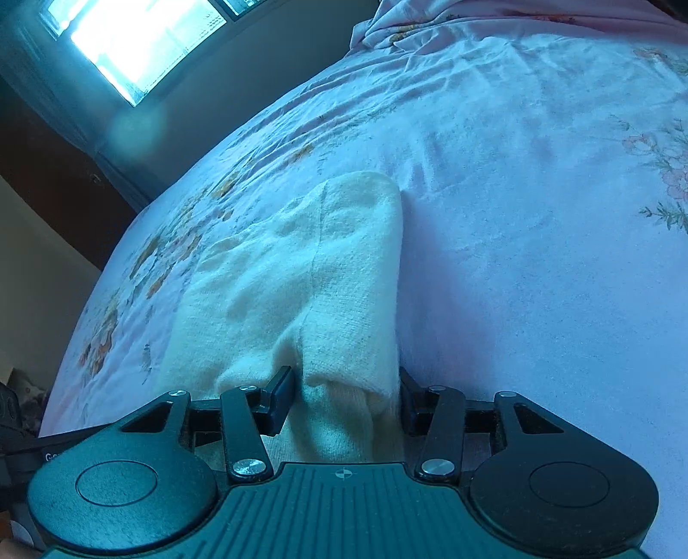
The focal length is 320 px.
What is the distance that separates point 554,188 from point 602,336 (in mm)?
96

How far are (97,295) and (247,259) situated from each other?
0.885 m

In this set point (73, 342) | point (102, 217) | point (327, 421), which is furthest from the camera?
point (102, 217)

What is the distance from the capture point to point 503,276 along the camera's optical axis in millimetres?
140

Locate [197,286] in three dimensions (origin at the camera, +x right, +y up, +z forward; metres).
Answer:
(-0.115, 0.009, 0.237)

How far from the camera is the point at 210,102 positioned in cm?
143.9

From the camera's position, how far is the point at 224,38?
1.208 m

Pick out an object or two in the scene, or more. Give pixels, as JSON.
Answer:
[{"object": "bright window", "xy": [142, 38]}]

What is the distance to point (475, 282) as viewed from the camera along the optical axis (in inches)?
5.80

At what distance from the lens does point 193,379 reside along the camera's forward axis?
0.581ft

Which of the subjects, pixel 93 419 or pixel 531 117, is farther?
pixel 93 419

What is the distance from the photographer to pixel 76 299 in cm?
197.6

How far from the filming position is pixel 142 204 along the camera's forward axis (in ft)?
5.495

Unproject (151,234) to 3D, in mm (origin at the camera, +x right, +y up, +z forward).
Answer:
(-513, 168, 744)

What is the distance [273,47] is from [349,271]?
1750 millimetres

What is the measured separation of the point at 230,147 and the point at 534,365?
878 mm

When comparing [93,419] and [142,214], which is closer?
[93,419]

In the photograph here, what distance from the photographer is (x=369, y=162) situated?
26.7 cm
